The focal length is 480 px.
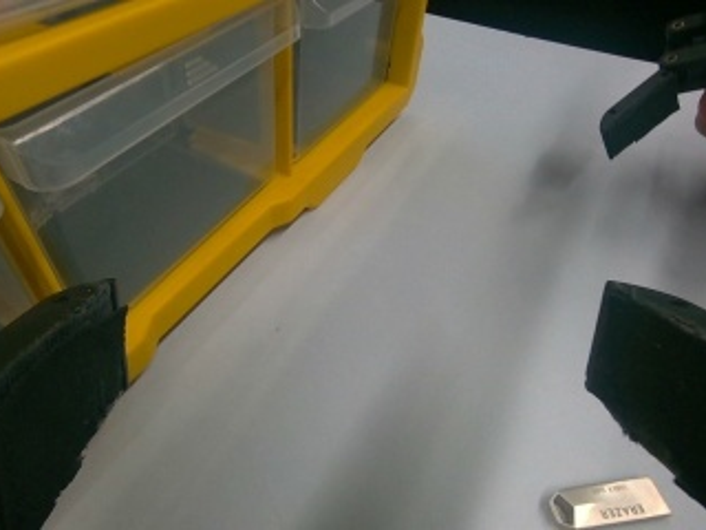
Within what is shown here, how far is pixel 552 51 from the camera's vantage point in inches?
16.77

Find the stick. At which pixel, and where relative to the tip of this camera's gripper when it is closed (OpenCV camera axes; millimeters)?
(610, 502), offset (85, 72, 52)

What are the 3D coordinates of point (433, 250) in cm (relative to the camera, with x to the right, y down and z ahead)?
(4.0, -0.7, 24.4)

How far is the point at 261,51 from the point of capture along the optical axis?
16.0 centimetres

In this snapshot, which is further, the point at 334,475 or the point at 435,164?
the point at 435,164

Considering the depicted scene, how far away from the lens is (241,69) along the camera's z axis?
0.153 metres

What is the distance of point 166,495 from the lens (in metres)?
0.151

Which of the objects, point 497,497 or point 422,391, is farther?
point 422,391

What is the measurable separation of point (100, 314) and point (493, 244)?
20.9 cm

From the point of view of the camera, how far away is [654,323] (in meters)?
0.081

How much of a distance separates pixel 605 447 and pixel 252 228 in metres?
0.162

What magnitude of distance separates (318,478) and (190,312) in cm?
8.7

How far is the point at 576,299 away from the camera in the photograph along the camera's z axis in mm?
231

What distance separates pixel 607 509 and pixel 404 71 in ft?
0.818

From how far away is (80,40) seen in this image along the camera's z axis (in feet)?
0.349

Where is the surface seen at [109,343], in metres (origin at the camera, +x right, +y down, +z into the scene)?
(-0.042, 0.014, 0.079)

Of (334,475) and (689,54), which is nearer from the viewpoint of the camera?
(334,475)

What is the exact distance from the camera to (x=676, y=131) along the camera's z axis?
34.7cm
